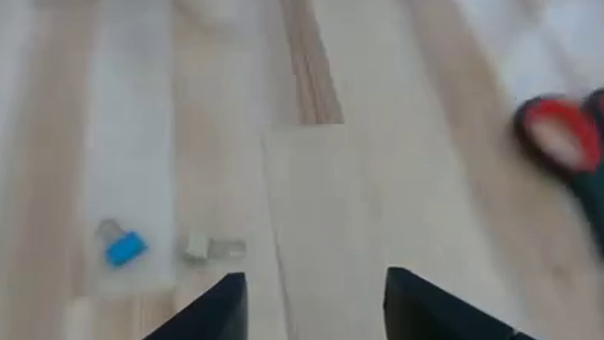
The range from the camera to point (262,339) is 191mm.
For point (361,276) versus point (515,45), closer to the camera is point (361,276).
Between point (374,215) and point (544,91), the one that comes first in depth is point (374,215).
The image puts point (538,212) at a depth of 230mm.
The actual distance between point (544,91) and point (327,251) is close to 154mm.
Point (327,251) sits 214mm from the camera.
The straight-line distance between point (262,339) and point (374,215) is 75mm.
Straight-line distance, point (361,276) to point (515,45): 174mm.
